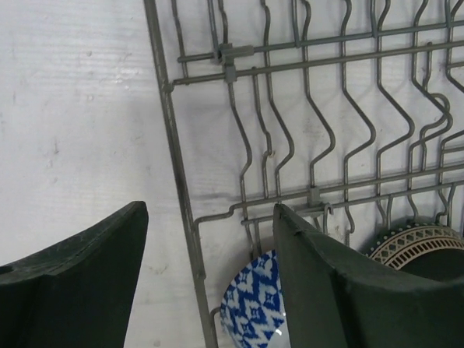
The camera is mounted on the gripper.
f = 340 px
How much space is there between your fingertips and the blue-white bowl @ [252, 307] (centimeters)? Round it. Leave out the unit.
13
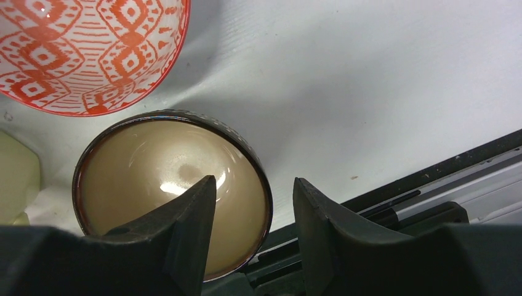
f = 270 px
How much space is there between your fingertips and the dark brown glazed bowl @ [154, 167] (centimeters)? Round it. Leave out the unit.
7
